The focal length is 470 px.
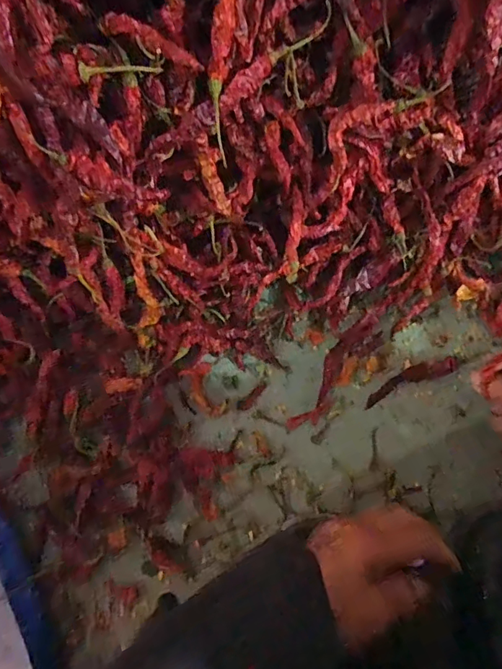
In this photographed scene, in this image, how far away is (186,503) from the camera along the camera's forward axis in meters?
0.396

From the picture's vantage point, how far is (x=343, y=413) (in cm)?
42.2

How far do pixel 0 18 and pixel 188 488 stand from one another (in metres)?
0.349

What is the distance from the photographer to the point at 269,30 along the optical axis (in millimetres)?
305

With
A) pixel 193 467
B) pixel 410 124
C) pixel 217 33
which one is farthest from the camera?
pixel 193 467

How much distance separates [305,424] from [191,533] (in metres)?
0.133

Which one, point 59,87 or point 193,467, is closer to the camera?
point 59,87

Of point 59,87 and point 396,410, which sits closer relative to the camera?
point 59,87

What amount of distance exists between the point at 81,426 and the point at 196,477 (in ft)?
0.358

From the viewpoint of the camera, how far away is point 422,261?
1.381 feet

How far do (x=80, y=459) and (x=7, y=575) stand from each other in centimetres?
10.0

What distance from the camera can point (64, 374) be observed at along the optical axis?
0.412 m

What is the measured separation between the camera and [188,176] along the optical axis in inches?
13.83

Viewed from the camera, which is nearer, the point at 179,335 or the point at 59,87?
the point at 59,87

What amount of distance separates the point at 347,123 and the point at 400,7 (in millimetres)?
90

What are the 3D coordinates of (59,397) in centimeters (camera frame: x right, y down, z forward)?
(-16.7, 5.5, 40.7)

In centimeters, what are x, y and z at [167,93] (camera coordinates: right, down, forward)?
(-5.7, -16.5, 31.9)

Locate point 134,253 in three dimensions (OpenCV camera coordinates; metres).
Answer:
(-0.094, -0.065, 0.374)

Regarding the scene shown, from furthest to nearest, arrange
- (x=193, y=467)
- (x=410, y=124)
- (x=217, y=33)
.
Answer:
1. (x=193, y=467)
2. (x=410, y=124)
3. (x=217, y=33)

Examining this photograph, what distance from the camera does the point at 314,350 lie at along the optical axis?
1.443 feet

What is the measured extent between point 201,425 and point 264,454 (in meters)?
0.063

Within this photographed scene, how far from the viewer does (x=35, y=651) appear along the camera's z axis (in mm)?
350

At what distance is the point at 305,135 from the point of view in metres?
0.361
